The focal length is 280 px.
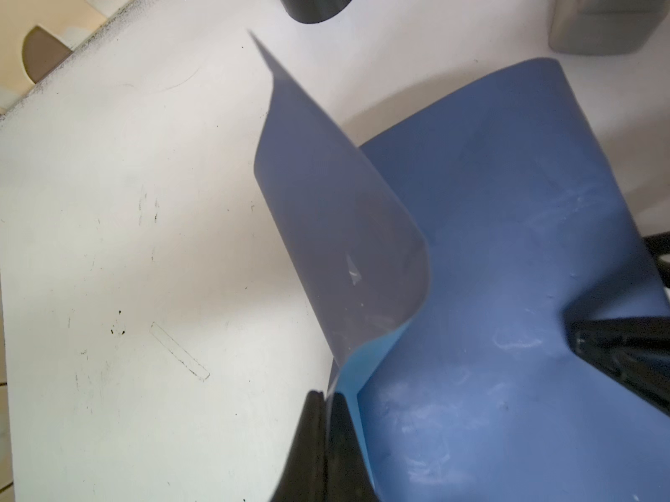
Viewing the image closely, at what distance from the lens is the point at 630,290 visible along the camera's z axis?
120mm

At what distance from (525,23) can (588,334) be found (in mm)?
209

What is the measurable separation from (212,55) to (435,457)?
1.253ft

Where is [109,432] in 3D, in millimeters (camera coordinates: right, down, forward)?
(-256, 192, 309)

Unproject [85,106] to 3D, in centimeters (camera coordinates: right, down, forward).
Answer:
(-33.6, -18.1, 36.6)

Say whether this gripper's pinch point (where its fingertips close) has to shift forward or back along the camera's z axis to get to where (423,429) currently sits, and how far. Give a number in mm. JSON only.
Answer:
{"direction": "forward", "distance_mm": 45}

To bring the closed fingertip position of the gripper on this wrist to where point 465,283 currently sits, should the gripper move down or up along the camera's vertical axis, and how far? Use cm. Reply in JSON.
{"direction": "up", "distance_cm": 3.6}

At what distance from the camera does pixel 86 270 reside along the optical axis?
34.1 centimetres

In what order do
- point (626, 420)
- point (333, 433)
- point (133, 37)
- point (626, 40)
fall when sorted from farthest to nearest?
1. point (133, 37)
2. point (626, 40)
3. point (626, 420)
4. point (333, 433)

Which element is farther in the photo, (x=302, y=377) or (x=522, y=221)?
(x=302, y=377)

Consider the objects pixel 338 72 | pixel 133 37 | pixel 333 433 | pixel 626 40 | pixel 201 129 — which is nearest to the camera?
pixel 333 433

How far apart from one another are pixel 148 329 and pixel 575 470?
0.354 m

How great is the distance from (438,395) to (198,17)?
413 mm

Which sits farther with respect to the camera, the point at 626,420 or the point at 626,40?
the point at 626,40

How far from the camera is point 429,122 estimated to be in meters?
0.143

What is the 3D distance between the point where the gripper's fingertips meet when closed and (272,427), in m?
0.186

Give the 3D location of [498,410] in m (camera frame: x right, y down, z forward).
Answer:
(0.075, 0.069, 0.130)

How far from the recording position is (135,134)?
330 millimetres

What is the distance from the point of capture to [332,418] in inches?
3.10

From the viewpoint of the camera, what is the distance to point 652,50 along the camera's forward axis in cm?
18.1

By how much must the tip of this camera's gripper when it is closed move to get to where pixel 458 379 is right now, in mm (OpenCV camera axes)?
(62, 7, 42)

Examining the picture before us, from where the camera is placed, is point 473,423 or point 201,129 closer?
point 473,423

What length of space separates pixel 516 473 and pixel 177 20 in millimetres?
478

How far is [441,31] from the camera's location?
0.224 m

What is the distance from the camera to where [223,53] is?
0.970ft

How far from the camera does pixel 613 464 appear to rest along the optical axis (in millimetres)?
117
